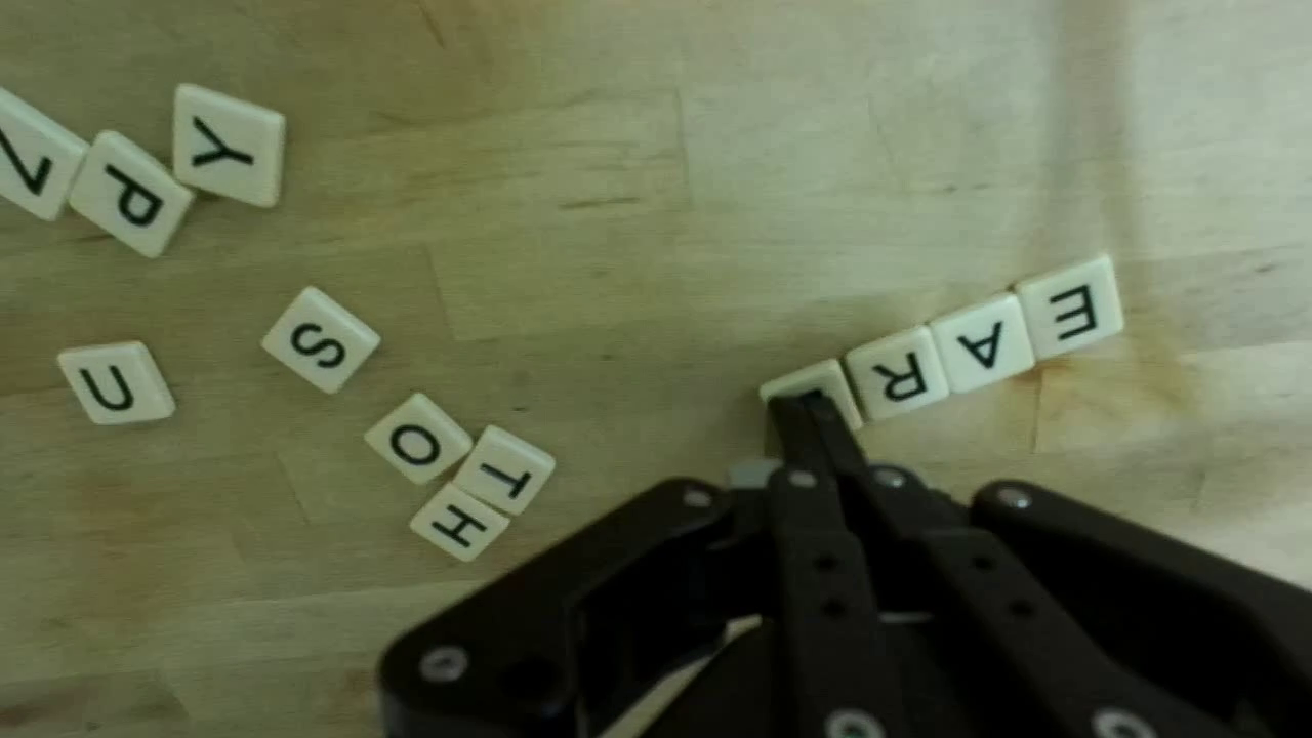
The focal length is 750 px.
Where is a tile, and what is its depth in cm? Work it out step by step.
Position in the image: (321, 339)
Edges: (283, 312), (357, 368)
Size in the image = √((357 - 283)² + (368 - 312)²) = 93 px
True size ≈ 1.9 cm
Depth = focal length · true size / size in the image = 750 · 1.9 / 93 = 15.3 cm
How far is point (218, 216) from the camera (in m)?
0.154
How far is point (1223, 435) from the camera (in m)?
0.177
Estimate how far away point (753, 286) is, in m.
0.161
